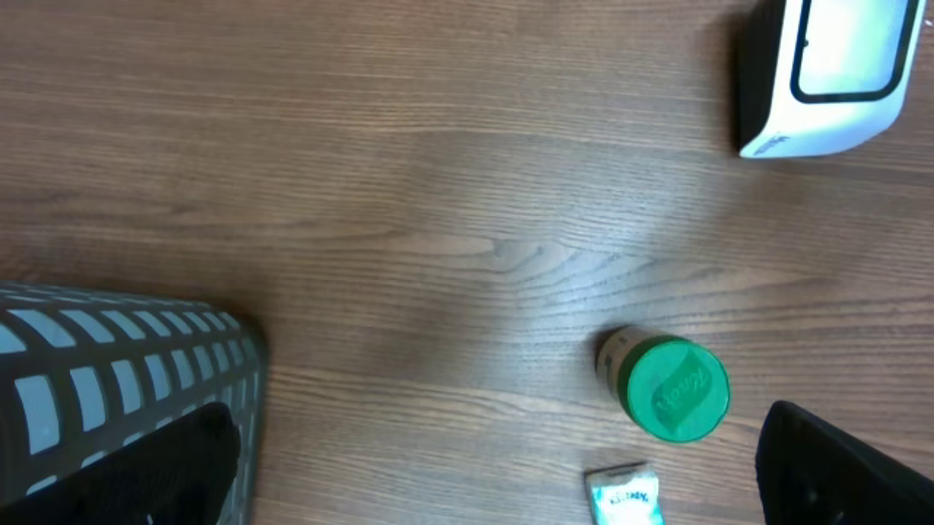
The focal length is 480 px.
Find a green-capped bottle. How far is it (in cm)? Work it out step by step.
Position in the image: (663, 372)
Edges: (636, 422), (689, 342)
Apparent span = √((689 − 636)² + (422 − 342)²) = 96 px
Real span ≈ 6.1 cm
Distance from the camera = focal length × real span ÷ apparent span = 480 × 6.1 ÷ 96 = 30.5 cm
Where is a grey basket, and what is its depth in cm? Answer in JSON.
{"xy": [118, 359], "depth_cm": 20.1}
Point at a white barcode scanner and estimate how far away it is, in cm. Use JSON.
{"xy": [825, 48], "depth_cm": 30.9}
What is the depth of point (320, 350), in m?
0.392
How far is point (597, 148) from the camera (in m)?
0.387
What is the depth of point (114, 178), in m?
0.401
